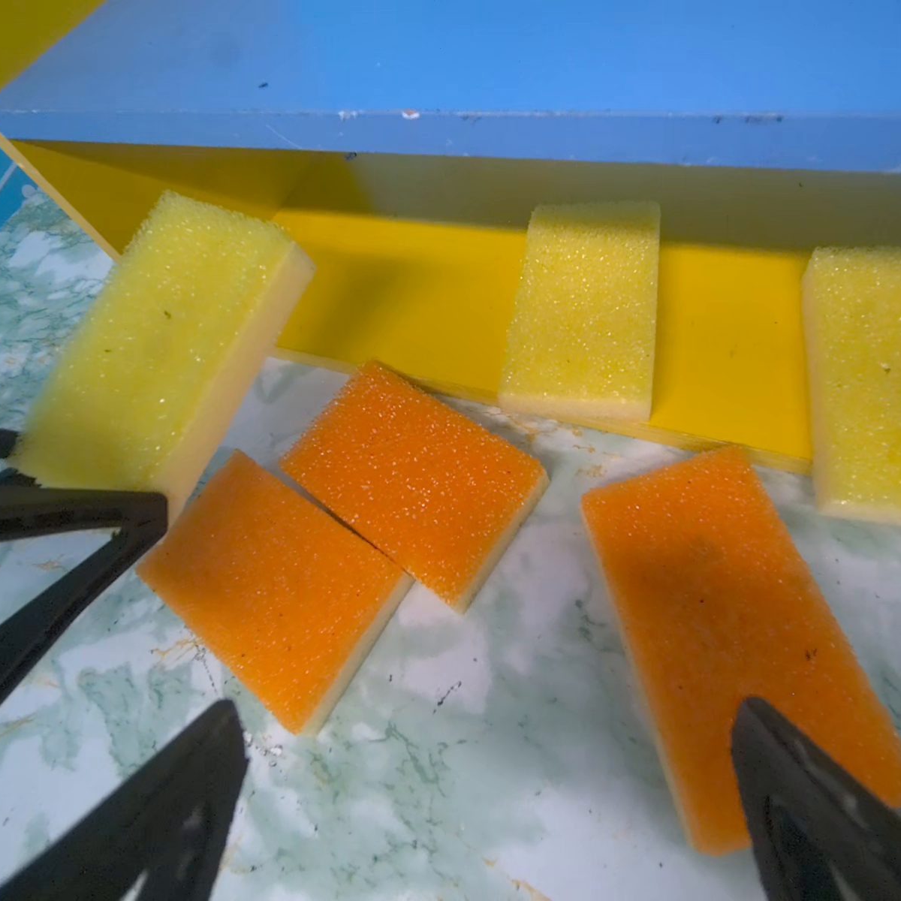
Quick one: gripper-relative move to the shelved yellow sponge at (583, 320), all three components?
right 0.053 meters, up 0.028 meters, forward 0.177 meters
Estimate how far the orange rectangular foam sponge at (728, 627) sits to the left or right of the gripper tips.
right 0.091 meters
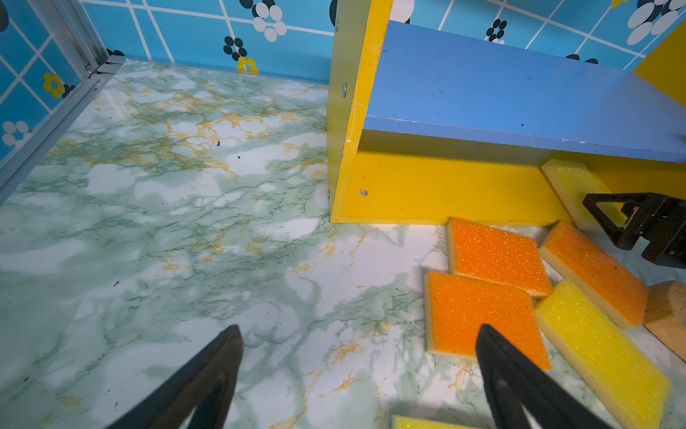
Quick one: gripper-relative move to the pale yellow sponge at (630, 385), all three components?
right 0.266 meters, down 0.166 meters, forward 0.069 meters
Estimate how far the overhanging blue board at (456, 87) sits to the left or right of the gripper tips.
right 0.102 meters
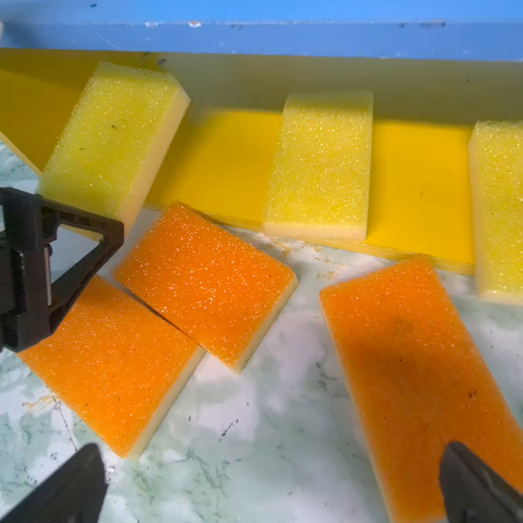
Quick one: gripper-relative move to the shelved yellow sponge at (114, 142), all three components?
left 0.100 meters, up 0.053 meters, forward 0.183 meters
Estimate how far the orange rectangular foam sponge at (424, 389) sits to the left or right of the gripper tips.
right 0.084 meters
